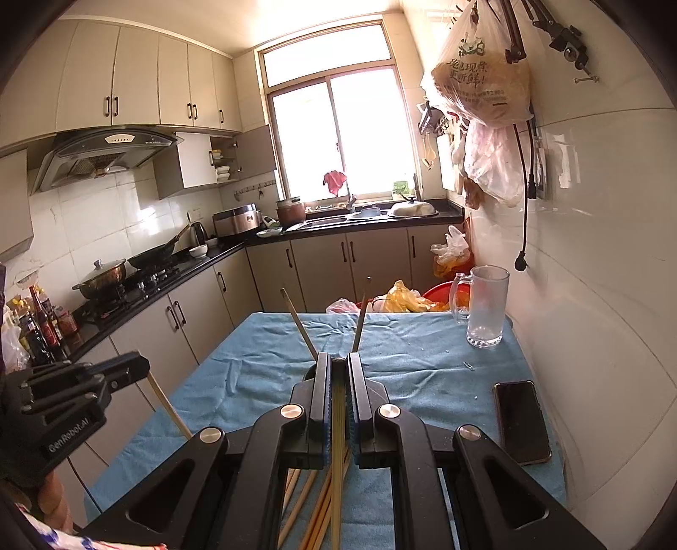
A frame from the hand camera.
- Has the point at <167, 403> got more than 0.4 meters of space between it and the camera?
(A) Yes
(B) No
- B
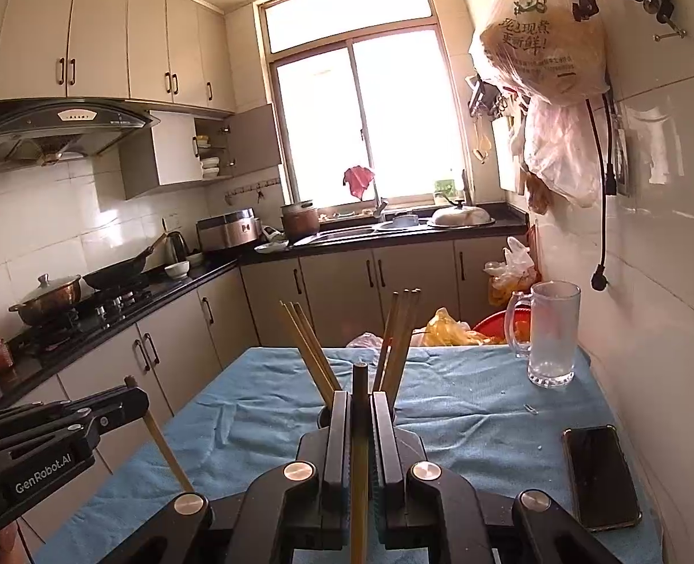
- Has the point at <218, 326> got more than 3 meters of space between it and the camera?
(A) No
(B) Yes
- A
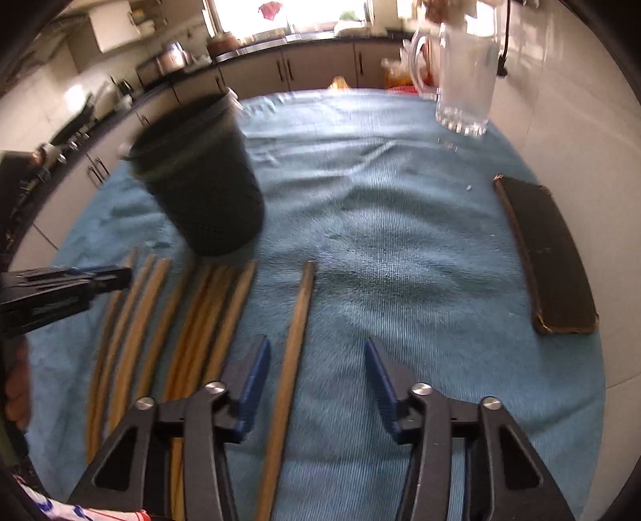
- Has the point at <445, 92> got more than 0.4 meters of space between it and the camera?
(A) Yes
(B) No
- B
